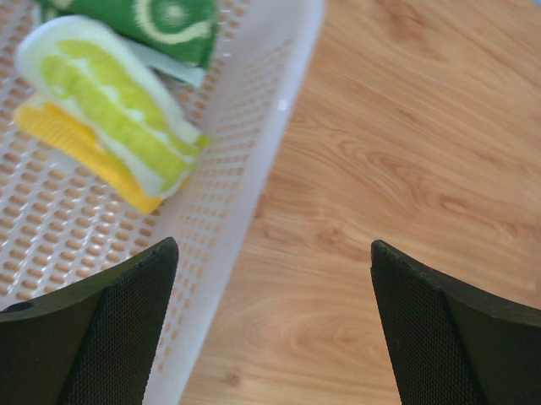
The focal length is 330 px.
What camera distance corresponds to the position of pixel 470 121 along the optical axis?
432 millimetres

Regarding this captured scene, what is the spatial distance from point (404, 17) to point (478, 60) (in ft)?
0.422

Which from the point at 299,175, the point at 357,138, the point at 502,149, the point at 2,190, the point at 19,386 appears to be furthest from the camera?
the point at 502,149

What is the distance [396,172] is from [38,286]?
0.364 m

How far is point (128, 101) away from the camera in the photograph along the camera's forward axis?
0.722 feet

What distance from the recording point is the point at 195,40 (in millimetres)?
241

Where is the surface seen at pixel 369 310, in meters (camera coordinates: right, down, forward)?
(0.104, 0.118, 0.365)

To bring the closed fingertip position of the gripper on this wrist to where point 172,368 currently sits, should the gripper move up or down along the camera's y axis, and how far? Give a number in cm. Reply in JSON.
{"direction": "down", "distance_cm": 7.7}

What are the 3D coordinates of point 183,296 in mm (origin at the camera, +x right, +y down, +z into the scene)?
(-61, 61, 217)

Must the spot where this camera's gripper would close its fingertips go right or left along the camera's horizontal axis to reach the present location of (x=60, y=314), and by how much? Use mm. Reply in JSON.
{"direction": "left", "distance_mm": 44}

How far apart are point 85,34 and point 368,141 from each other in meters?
0.282

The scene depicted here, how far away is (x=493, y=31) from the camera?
1.489ft

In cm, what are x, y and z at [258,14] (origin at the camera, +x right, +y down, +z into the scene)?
(-1.5, -15.5, 26.6)

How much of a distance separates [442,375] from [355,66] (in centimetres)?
35.2

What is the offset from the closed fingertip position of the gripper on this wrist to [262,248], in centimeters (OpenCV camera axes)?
(-1.2, 2.2, 17.4)

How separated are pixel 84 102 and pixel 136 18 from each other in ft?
0.231

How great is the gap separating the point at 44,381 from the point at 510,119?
0.569 metres

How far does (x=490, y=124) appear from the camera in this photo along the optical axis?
446mm

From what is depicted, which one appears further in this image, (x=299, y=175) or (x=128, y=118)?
(x=299, y=175)

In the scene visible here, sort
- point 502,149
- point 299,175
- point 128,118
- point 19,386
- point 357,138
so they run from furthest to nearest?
point 502,149
point 357,138
point 299,175
point 128,118
point 19,386

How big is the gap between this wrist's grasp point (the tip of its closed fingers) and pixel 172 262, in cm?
4.4

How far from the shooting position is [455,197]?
41.7cm

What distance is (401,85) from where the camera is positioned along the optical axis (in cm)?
39.3

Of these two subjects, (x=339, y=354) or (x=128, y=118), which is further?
(x=339, y=354)

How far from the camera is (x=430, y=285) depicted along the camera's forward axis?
0.095 meters

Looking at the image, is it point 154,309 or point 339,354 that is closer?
point 154,309

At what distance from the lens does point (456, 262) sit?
0.413m
